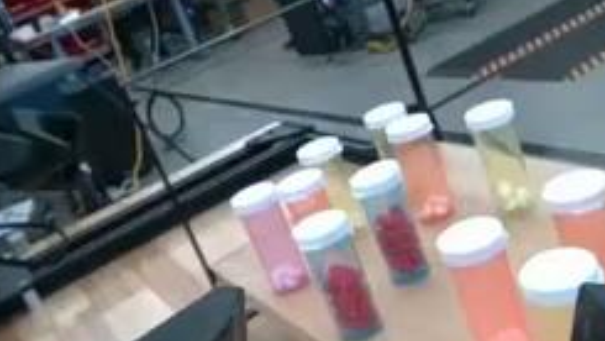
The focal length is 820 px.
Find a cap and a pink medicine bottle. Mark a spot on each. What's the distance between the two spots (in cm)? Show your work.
Cap: at (561, 268), depth ~ 24.9 cm
Pink medicine bottle: at (472, 243), depth ~ 29.7 cm
Difference across the image ~ 1.9 cm
Depth difference = 29.7 - 24.9 = 4.8 cm
Total distance = sqrt(difference across the image**2 + depth difference**2) = sqrt(1.9**2 + 4.8**2) = 5.2 cm
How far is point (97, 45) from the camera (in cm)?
224.6
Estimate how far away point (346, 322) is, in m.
0.366
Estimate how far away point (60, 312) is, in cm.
57.3
